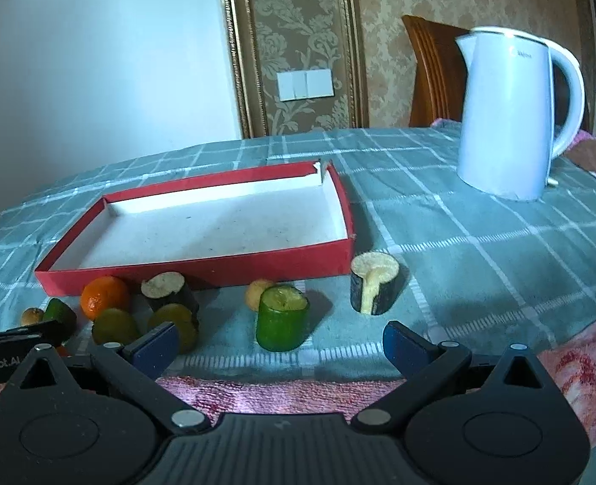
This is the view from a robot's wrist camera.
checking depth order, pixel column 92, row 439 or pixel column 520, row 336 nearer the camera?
pixel column 92, row 439
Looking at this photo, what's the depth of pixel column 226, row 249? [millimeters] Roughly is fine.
309
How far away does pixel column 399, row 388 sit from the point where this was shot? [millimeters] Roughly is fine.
66
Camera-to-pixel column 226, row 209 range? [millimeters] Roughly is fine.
382
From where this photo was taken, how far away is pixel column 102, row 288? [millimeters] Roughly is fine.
215
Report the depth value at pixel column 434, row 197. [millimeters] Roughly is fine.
369
